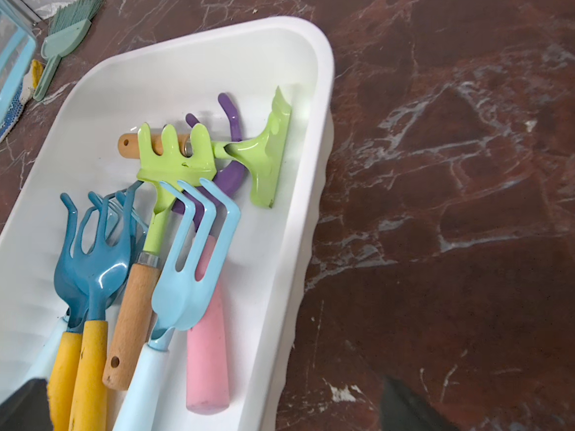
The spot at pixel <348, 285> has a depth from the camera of 20.9cm.
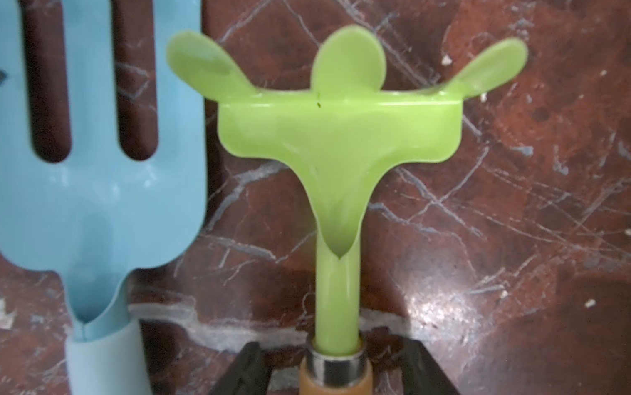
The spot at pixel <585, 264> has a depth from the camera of 8.8cm.
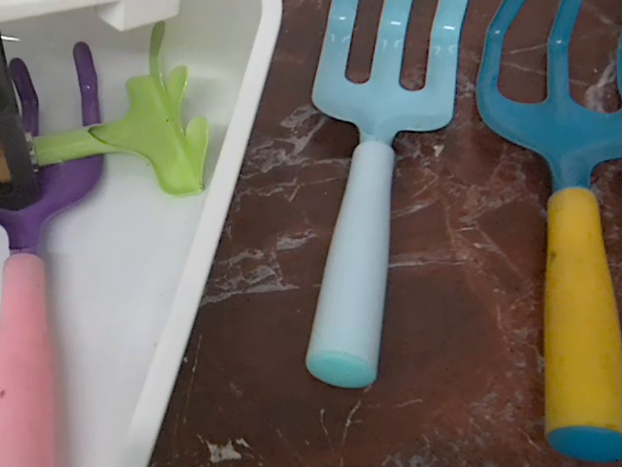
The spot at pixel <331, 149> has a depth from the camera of 32.2cm.
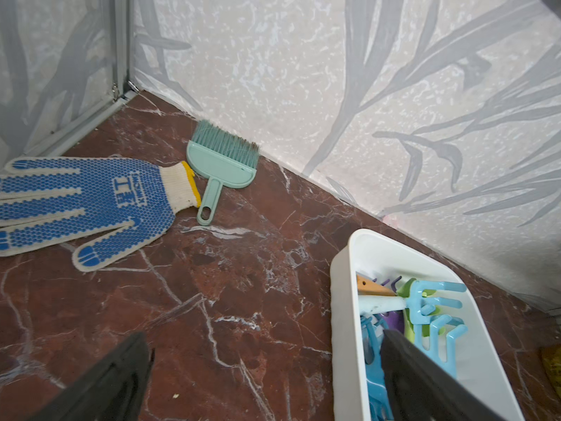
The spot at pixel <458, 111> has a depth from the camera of 40.1cm.
